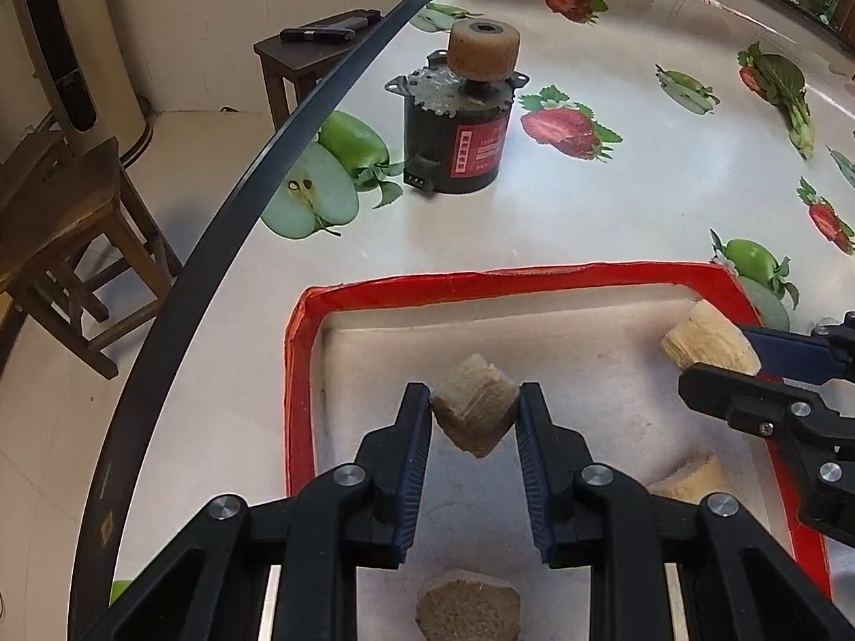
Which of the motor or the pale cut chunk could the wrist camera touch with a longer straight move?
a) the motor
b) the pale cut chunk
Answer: a
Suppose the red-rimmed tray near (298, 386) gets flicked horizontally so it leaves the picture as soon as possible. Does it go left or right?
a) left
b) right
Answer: a
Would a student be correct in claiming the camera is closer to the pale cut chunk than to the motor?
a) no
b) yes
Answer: b
